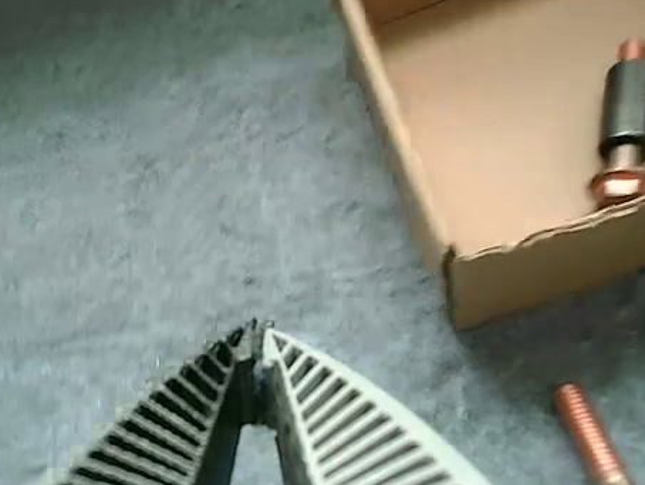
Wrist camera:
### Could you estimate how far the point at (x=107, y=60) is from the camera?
333 mm.

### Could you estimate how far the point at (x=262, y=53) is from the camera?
307 mm.

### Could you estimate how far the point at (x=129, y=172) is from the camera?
288 mm.

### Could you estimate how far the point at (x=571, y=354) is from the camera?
200 mm.

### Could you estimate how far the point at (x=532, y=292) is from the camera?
200 mm.

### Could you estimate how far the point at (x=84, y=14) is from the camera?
359 mm.

